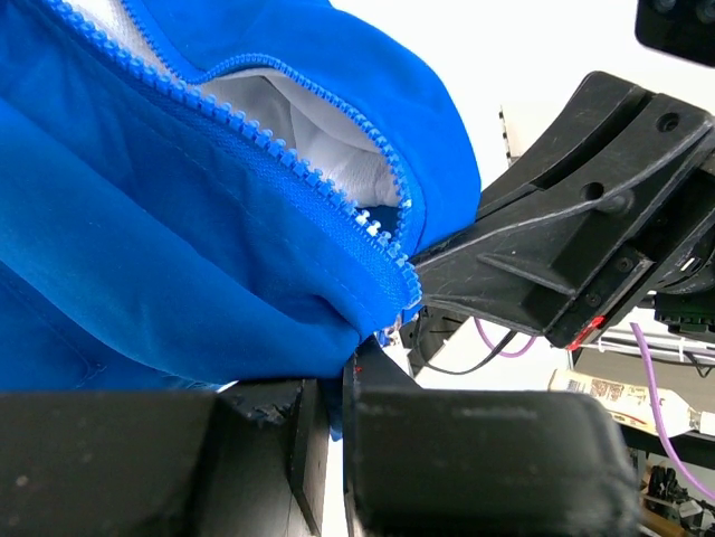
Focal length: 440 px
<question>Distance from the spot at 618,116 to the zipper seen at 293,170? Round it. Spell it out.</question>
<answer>thirteen centimetres</answer>
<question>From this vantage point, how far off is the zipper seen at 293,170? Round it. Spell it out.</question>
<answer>ten centimetres</answer>
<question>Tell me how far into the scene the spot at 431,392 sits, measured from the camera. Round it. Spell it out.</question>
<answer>three centimetres</answer>
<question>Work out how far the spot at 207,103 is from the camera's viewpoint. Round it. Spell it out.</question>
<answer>ten centimetres</answer>
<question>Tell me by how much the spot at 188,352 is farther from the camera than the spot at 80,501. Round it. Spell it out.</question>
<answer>seven centimetres</answer>
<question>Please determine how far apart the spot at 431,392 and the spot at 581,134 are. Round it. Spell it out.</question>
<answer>seventeen centimetres</answer>
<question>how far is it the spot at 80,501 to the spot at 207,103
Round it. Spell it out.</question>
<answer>nine centimetres</answer>
